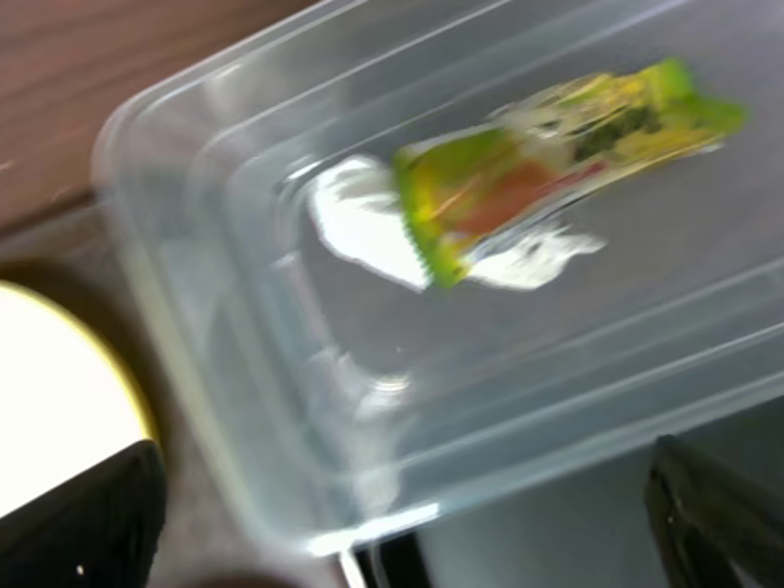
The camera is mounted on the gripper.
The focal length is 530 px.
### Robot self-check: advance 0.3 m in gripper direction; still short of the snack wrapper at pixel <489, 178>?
No

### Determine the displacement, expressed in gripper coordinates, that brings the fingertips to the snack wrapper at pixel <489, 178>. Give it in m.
The TCP reaches the snack wrapper at pixel <489, 178> after a tool-frame translation of 0.034 m to the right, 0.028 m up and 0.122 m forward.

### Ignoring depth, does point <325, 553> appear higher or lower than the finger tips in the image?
Point <325, 553> is lower in the image.

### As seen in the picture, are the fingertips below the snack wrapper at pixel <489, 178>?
Yes.

